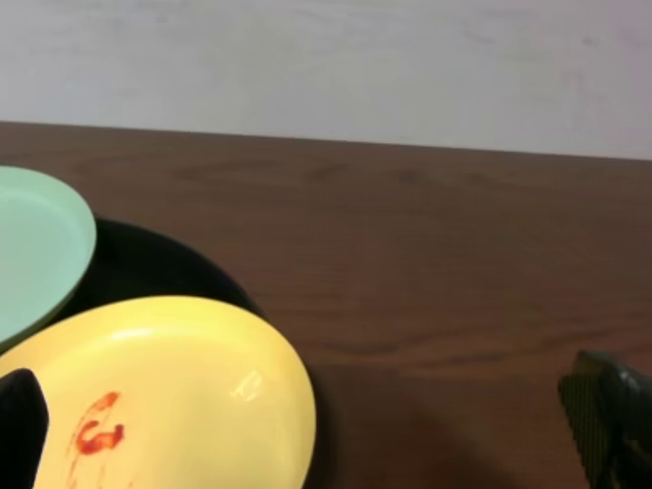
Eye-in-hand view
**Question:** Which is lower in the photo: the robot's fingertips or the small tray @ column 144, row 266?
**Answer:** the robot's fingertips

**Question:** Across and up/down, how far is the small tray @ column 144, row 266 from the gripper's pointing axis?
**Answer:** left 10.8 centimeters and down 12.6 centimeters

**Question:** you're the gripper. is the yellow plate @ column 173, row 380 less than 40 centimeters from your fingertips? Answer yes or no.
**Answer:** yes

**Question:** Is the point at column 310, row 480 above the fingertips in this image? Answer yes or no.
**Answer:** no

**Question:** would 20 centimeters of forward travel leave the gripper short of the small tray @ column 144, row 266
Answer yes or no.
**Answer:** yes

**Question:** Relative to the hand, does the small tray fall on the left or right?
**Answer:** left

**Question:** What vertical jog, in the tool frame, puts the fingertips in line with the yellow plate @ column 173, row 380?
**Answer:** down 13.2 centimeters

